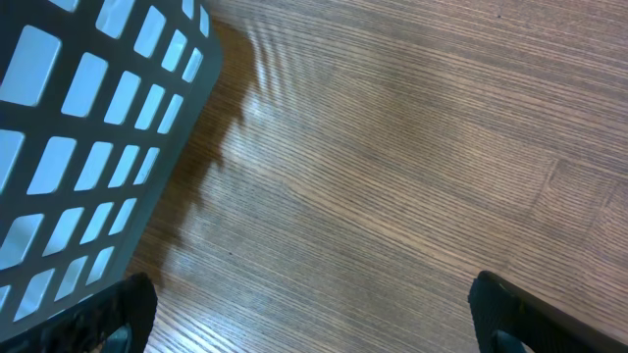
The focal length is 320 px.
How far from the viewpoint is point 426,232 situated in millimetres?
224

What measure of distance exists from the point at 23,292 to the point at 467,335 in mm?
256

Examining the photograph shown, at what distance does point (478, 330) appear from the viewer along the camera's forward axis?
0.092 m

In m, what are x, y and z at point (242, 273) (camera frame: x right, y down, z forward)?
(-0.055, 0.074, 0.244)

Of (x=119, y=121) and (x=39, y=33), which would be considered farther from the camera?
(x=119, y=121)

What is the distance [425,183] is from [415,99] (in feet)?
0.199

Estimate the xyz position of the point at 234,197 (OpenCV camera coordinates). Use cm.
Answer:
(-6.3, 1.6, 24.7)

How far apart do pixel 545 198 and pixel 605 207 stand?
0.120ft

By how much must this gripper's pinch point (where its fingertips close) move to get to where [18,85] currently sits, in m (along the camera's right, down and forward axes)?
(-0.098, -0.064, 0.010)

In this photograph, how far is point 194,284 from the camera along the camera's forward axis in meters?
0.251

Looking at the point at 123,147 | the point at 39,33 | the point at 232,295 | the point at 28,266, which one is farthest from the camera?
the point at 232,295

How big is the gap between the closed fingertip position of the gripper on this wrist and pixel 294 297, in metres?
0.153

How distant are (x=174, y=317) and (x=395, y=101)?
240 millimetres

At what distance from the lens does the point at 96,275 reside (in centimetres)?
20.4

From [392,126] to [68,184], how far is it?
194 mm

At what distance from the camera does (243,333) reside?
24.3 centimetres

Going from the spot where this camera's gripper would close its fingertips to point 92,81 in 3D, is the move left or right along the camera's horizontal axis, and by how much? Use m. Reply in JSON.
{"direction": "left", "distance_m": 0.092}

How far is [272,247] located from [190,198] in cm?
7.7

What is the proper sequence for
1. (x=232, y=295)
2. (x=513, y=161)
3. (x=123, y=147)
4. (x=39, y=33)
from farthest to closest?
(x=232, y=295), (x=513, y=161), (x=123, y=147), (x=39, y=33)

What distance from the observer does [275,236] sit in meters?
0.241

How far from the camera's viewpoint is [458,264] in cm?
21.9

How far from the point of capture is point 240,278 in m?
0.245

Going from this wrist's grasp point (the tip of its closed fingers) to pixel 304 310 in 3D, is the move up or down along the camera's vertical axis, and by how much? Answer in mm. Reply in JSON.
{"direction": "down", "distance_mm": 65}

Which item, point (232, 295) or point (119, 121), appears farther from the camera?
point (232, 295)

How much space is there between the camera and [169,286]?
254mm

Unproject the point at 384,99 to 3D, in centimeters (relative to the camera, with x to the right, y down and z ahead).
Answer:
(5.0, -5.6, 23.1)

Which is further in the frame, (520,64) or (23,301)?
(520,64)
